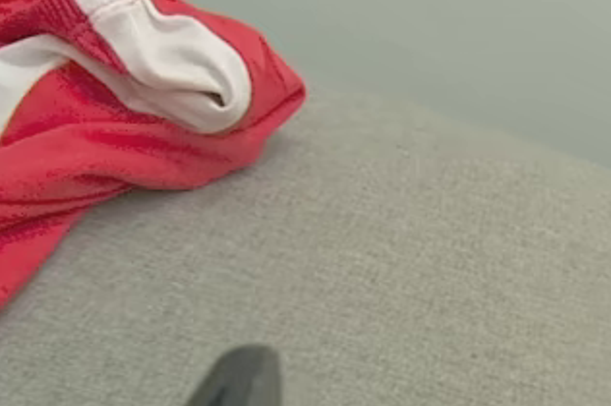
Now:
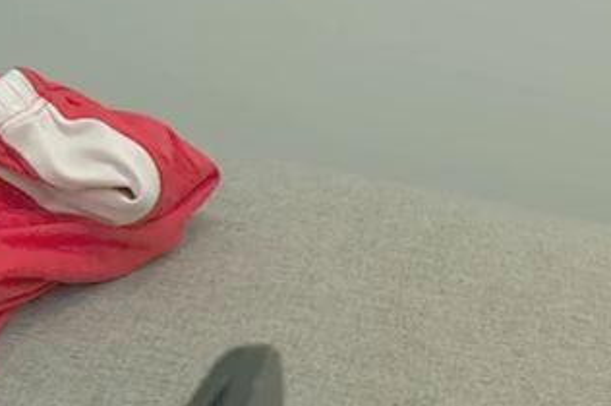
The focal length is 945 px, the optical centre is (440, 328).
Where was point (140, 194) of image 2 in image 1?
[230, 102]
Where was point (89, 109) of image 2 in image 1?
[182, 6]
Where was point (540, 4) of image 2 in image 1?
out of view
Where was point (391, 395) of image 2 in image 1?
[470, 345]
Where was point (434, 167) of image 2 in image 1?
[501, 114]
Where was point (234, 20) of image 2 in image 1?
out of view
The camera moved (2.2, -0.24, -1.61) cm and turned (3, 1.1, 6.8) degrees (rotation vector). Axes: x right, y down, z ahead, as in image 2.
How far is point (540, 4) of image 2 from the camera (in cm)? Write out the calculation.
In image 1: out of view, so can't triangulate
Estimated depth ≈ 73.0 cm
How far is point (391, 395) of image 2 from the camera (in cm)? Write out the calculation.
In image 1: (470, 345)
Lens distortion: small
Without the rotation = (470, 345) rotated by (-3, -1.1, -6.8) degrees = (457, 392)
Shift in x = 457 - 391 = 66 px
Pixels from centre = 457 - 440 = 17 px
Depth = (focal length * move right - pixels from centre * move ahead) / shift = (945 * 2.2 - 17 * (-1.61)) / 66 = (2079 - (-27.37)) / 66 = 2106.37 / 66 = 31.9 cm
